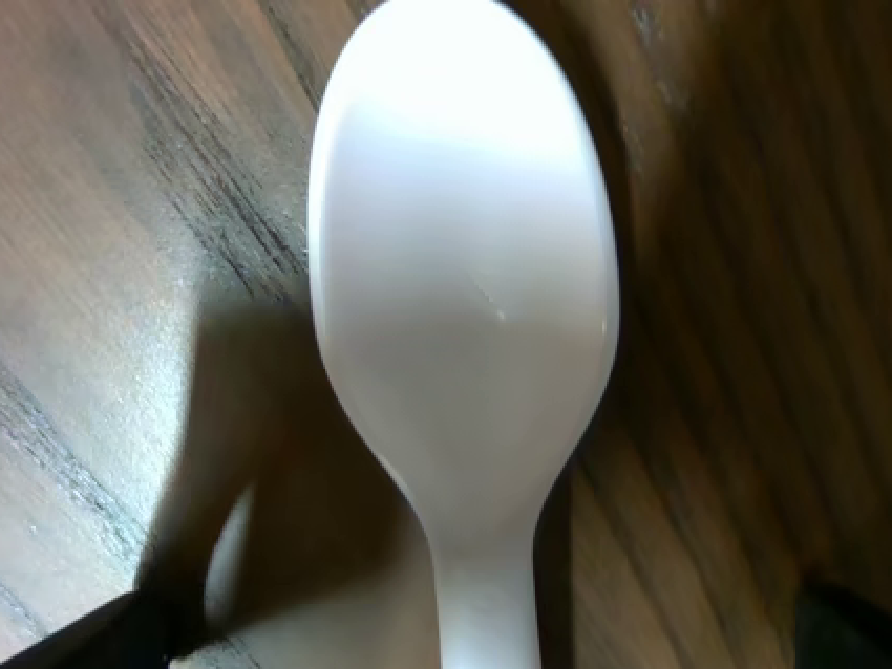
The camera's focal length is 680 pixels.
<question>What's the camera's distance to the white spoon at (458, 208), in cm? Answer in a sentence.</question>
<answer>Along the camera's viewing axis, the white spoon is 8 centimeters out.</answer>
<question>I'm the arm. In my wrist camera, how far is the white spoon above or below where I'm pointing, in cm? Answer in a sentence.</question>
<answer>The tool-frame vertical offset from the gripper line to the white spoon comes out to 6 centimeters up.</answer>
